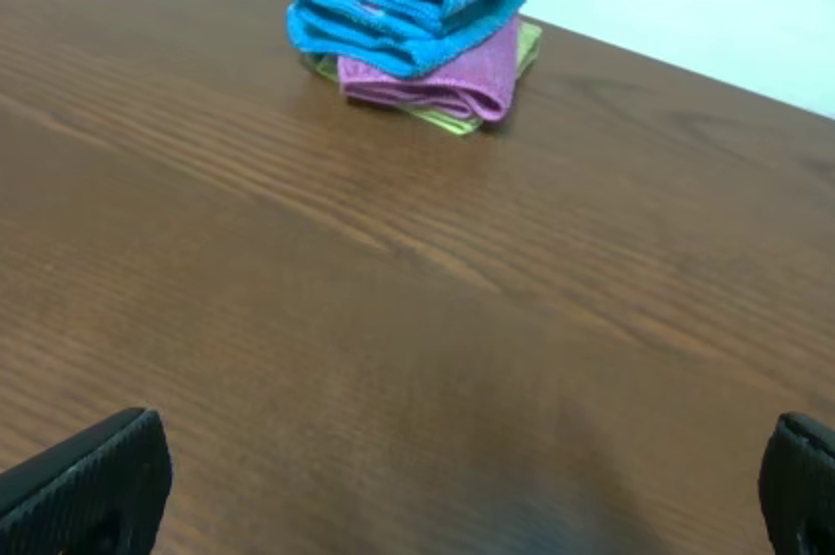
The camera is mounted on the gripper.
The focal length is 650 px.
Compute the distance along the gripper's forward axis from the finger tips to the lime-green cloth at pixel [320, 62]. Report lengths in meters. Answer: 0.36
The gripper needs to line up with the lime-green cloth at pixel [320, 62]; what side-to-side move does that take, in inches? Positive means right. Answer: -4
